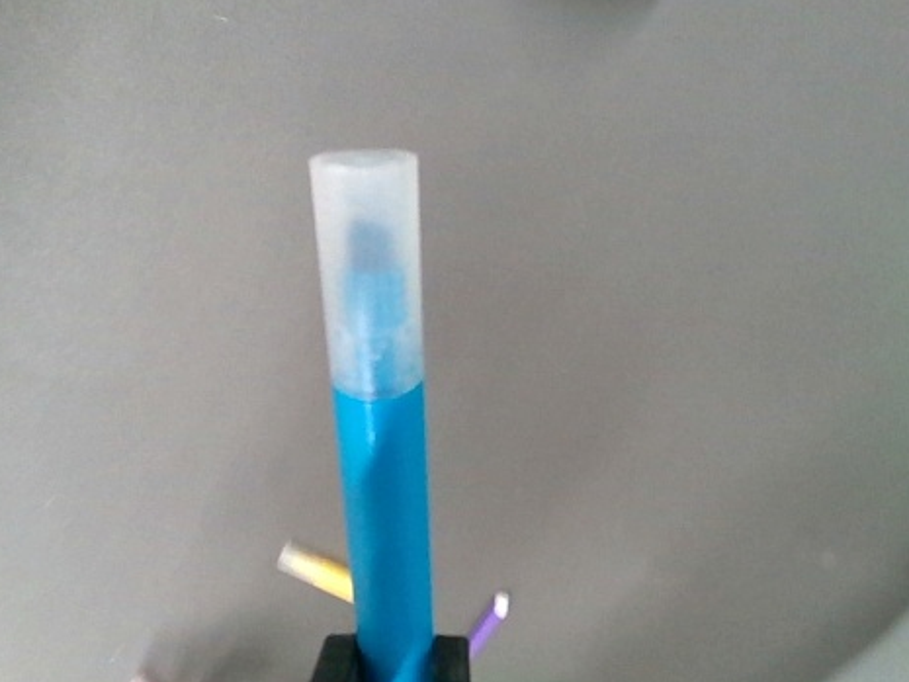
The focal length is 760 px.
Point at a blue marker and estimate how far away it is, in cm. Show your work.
Pixel: (384, 520)
Edges: (341, 473), (426, 465)
Size in the image = √((426 − 341)² + (473 − 465)²) = 85 px
Physical size ≈ 1.5 cm
Depth = focal length × physical size / size in the image = 760 × 1.5 / 85 = 13.4 cm
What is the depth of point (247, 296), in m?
0.497
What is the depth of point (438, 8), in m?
0.406
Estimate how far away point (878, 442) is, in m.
0.667
